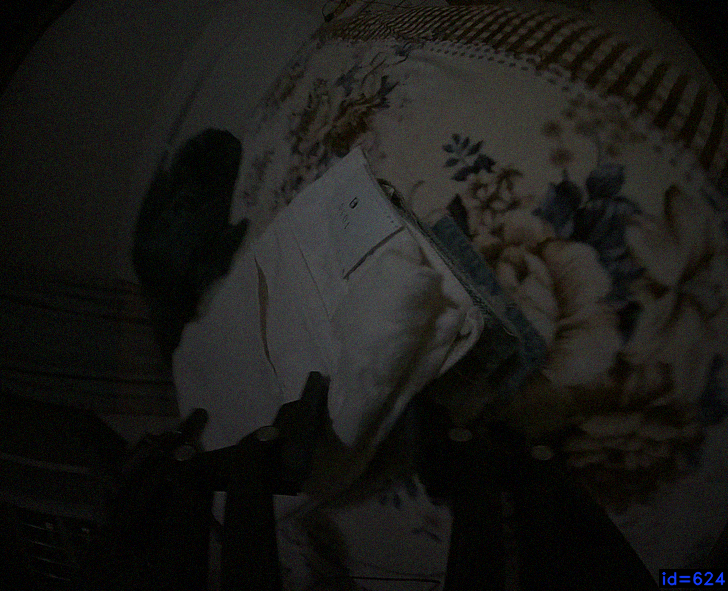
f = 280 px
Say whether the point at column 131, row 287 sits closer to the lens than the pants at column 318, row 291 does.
no

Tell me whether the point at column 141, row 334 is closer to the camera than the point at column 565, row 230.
no

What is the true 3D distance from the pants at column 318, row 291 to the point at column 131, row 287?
225.1 cm

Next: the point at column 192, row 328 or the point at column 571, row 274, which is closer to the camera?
the point at column 571, row 274

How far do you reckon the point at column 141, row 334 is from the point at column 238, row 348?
193.2 cm

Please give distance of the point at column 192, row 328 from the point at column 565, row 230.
40.6 cm

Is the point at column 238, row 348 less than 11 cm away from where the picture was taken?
no

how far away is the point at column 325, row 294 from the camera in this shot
15.4 cm

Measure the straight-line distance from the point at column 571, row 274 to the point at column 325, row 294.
22.0 cm

